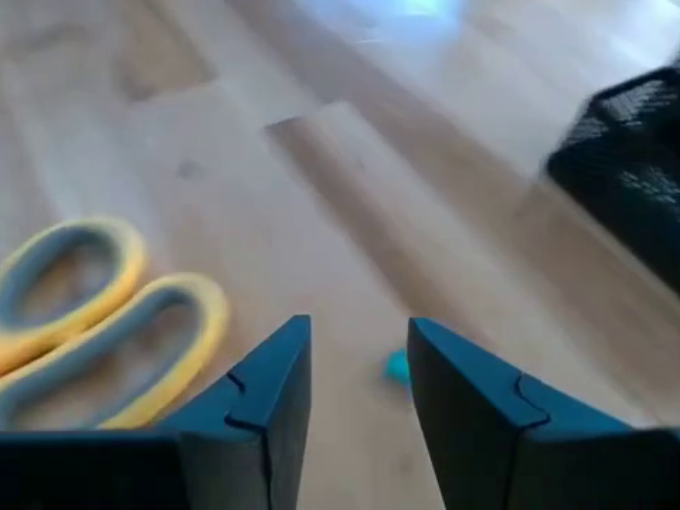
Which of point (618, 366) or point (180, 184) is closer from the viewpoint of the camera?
point (618, 366)

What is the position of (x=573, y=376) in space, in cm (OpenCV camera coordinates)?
(7.5, 3.9, 15.1)

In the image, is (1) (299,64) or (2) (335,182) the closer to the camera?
(2) (335,182)

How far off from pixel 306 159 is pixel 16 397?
129 mm

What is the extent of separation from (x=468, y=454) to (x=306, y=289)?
0.295 ft

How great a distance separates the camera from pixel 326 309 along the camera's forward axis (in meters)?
0.153

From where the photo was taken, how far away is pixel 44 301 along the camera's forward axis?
0.456 ft

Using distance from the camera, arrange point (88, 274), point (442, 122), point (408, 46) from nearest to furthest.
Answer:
point (88, 274), point (442, 122), point (408, 46)

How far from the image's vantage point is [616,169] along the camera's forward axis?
0.598 feet

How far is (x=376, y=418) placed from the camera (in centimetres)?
13.5

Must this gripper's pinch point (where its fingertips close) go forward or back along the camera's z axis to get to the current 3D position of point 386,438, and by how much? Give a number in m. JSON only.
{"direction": "forward", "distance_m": 0.022}

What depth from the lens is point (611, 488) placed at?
45 mm

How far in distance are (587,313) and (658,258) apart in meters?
0.042

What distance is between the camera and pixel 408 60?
243 mm

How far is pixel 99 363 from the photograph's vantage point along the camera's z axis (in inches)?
5.13

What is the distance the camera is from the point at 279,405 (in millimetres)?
63

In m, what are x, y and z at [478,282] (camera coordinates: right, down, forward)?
(0.050, 0.010, 0.167)

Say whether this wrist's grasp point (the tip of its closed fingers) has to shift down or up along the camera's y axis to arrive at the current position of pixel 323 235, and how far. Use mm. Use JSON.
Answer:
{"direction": "up", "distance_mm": 26}

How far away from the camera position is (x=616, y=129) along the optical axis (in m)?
0.173

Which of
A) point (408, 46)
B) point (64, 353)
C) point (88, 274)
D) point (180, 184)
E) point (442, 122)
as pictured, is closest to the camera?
point (64, 353)

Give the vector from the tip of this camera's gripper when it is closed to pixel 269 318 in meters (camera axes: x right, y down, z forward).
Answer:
(-0.030, 0.002, 0.039)

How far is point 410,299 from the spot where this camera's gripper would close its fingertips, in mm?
53

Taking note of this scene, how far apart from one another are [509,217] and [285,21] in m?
0.163

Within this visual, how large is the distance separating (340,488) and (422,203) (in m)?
0.110

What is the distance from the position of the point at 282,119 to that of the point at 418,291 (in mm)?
100

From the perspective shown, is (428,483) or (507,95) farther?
(507,95)

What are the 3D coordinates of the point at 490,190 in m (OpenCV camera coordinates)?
(0.063, -0.027, 0.195)
